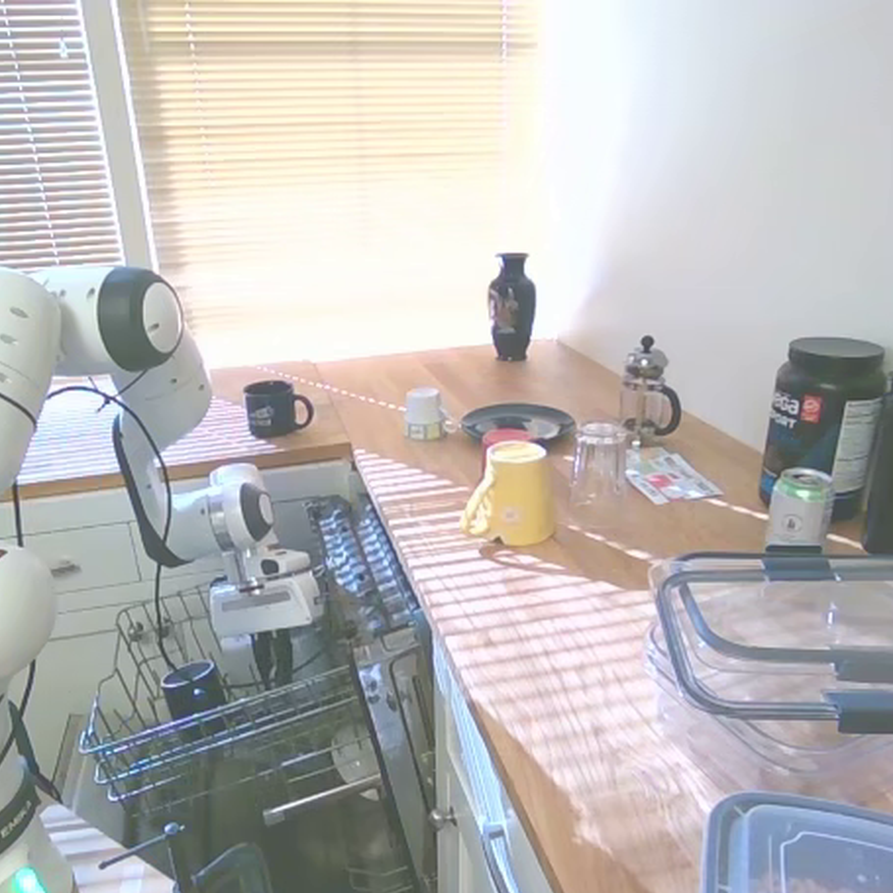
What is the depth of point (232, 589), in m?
1.186
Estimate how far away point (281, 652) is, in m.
1.152
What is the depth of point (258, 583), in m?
1.149
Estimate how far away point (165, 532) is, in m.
1.051
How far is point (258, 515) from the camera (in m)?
1.068
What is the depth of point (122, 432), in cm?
94.7
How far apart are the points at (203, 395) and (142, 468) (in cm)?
13.8
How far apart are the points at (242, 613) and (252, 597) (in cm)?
3.2
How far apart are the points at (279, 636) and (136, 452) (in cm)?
36.6
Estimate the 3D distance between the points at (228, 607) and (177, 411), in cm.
40.5
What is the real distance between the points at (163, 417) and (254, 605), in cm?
37.4
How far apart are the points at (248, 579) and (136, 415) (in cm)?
33.1
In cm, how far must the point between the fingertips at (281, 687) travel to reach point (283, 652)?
5.8
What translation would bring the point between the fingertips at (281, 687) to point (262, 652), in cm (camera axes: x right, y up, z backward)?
-3.0, 5.3, -0.3
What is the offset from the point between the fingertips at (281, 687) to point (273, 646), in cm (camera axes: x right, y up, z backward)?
-1.0, 6.5, 1.1
